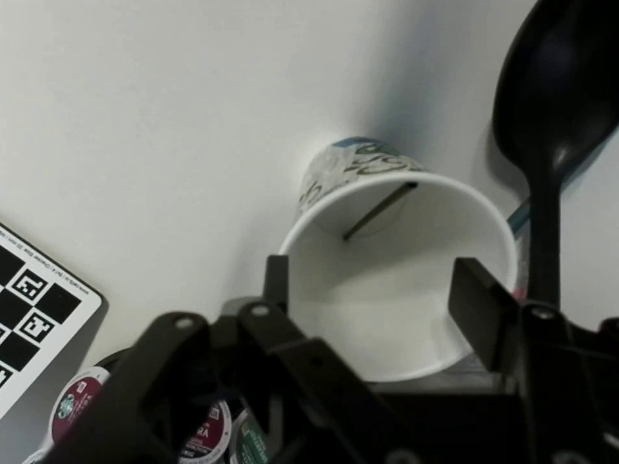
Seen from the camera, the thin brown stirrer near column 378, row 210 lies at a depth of 27.6 cm.
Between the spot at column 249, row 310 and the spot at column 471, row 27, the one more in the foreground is the spot at column 249, row 310.
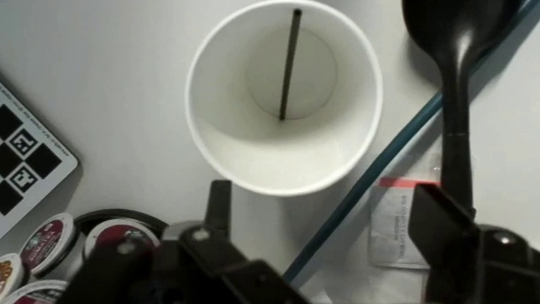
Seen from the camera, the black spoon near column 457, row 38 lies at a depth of 26.8 cm.
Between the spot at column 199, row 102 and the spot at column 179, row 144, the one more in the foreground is the spot at column 199, row 102.
